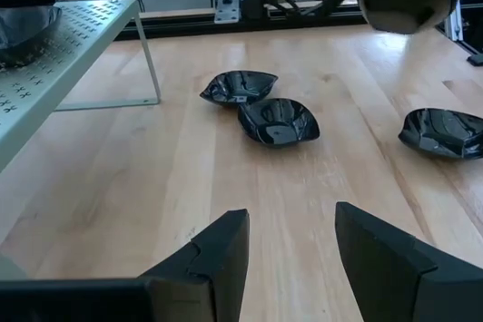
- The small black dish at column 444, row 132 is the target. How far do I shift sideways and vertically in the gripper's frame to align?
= right: 18.3 cm; down: 2.1 cm
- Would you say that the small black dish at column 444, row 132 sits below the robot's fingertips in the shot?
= no
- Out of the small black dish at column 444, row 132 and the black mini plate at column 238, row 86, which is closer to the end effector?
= small black dish
